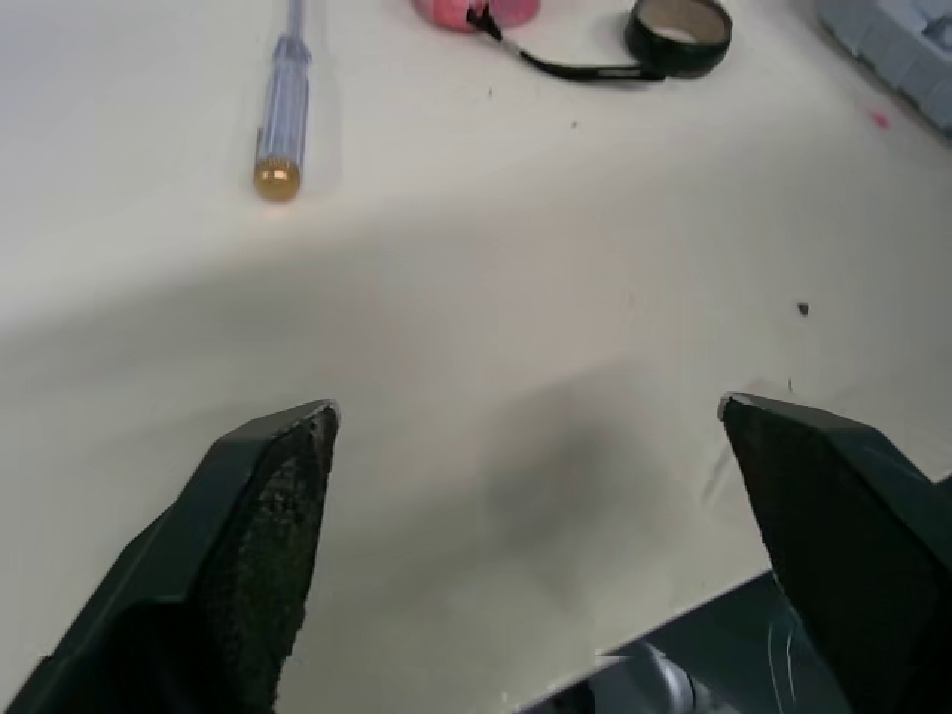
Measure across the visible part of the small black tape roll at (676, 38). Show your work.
Actual size ~ 3.8 cm
Edges: (625, 38), (731, 38)
Size in the image = 731 - 625 = 106 px
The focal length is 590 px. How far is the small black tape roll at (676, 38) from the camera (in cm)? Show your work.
Distance = focal length * actual size / size in the image = 590 * 3.8 / 106 = 21.2 cm
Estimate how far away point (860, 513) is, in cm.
6.8
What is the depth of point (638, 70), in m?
0.210
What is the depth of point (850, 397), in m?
0.155
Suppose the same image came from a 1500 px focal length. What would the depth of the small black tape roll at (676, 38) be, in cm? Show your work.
Distance = focal length * actual size / size in the image = 1500 * 3.8 / 106 = 53.8 cm
